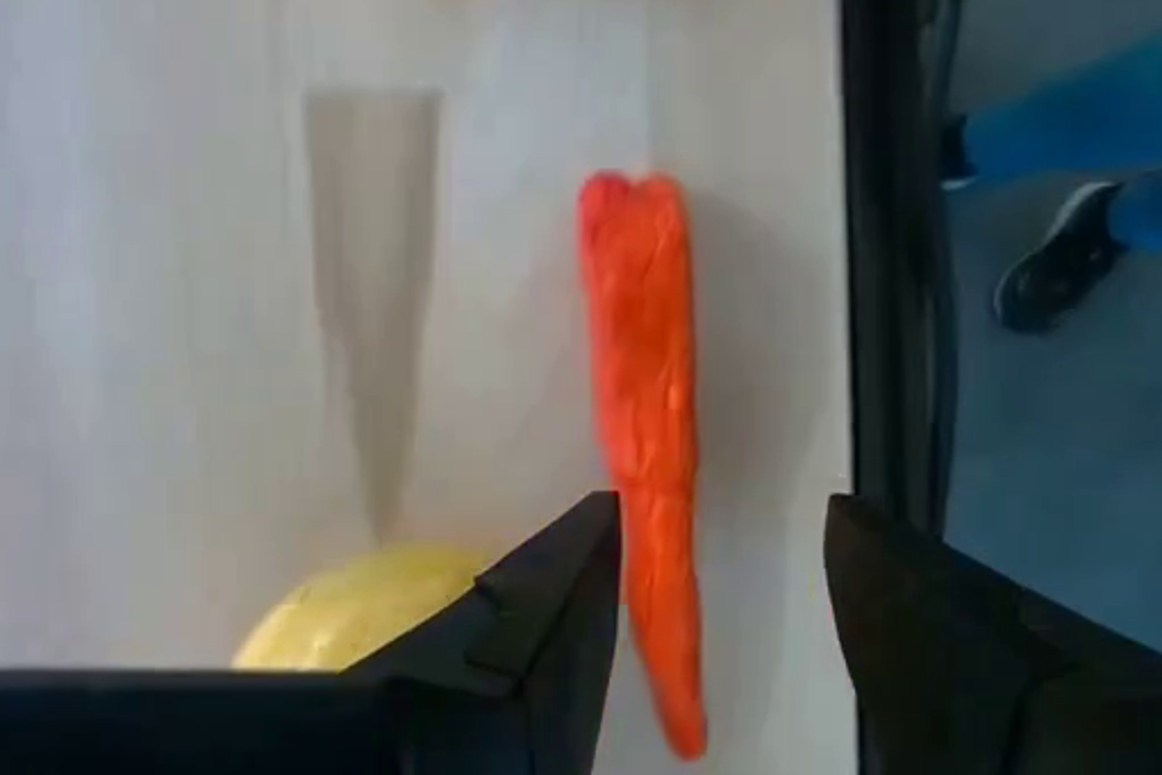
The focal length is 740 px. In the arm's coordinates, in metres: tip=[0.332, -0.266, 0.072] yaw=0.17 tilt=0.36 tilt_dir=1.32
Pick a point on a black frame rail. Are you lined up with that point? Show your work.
Black frame rail: pixel (892, 257)
Spot straight below the gripper: (664, 471)
Error right in the picture ≈ 0.059 m
Error up in the picture ≈ 0.055 m
Picture right, in the arm's axes = (cos(yaw), sin(yaw)) = (cos(0.17), sin(0.17)) = (0.986, 0.169)
Picture up, in the arm's axes = (-sin(yaw), cos(yaw)) = (-0.169, 0.986)
Move = error right × picture right + error up × picture up = 0.059 × (0.986, 0.169) + 0.055 × (-0.169, 0.986) = (0.049, 0.064) m
Goal = tip + move = (0.332, -0.266) + (0.049, 0.064) = (0.381, -0.202) m
Distance to move = √(0.049² + 0.064²) = 0.081 m
Lined up (within 0.02 m)? 0.081 ≥ 0.02, so no
